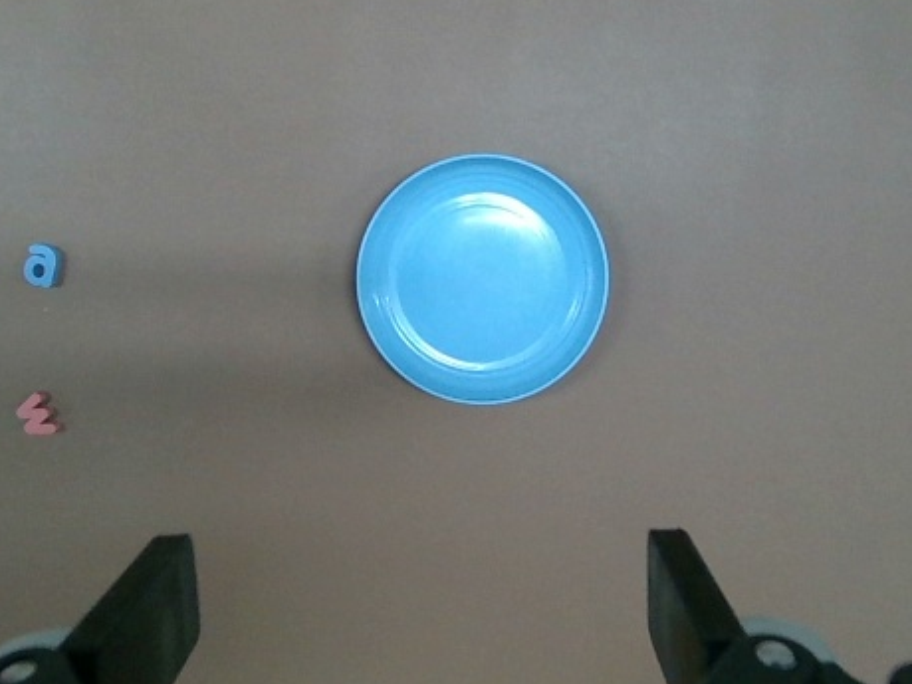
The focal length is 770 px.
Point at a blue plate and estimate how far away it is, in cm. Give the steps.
Position in the image: (480, 274)
Edge pixels: (357, 279), (607, 279)
Span in the image = 607 − 357 = 250 px
Actual span ≈ 19.6 cm
Depth = focal length × actual span ÷ span in the image = 770 × 19.6 ÷ 250 = 60.4 cm
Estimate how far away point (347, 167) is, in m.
0.61
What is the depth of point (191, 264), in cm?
61.8
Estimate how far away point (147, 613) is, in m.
0.13
